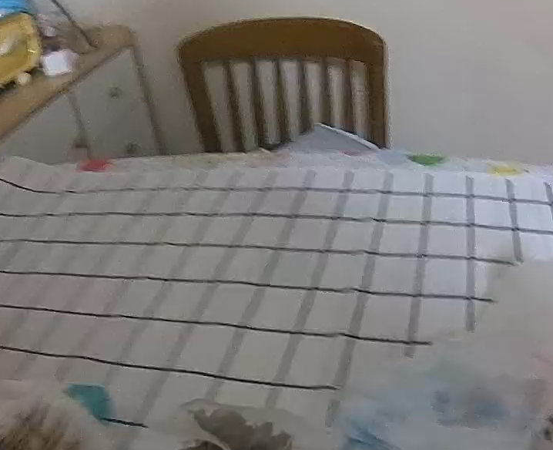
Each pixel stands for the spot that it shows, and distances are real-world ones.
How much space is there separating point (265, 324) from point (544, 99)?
1033mm

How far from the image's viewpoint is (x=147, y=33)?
4.147ft

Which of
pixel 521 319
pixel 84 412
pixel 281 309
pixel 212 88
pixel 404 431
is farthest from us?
pixel 212 88

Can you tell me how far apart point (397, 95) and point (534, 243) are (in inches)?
33.63

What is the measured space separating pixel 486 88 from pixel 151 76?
2.509ft

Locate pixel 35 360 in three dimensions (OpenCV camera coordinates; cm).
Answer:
(-18.1, 9.8, 39.6)

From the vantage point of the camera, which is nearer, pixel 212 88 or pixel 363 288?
pixel 363 288

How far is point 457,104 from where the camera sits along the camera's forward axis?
121.2 centimetres

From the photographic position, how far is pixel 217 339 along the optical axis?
1.277 ft

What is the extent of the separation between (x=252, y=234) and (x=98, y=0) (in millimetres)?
997

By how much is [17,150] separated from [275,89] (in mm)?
573

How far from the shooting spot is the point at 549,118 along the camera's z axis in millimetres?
1174

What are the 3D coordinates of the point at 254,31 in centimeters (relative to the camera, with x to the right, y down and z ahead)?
(-4.0, -39.7, 112.8)

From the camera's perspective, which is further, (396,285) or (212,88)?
(212,88)

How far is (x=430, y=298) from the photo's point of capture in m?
0.395

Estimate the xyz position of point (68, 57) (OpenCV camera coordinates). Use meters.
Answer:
(-0.409, -0.350, 1.072)

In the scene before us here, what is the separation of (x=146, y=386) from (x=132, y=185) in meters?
0.306

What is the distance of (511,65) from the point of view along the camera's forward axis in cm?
113.5

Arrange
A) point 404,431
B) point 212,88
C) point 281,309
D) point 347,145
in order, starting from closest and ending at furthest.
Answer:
point 404,431 < point 281,309 < point 347,145 < point 212,88

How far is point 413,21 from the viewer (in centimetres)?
113.9

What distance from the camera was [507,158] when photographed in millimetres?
1248

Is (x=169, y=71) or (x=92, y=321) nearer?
(x=92, y=321)

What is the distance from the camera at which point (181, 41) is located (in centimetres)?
126.3
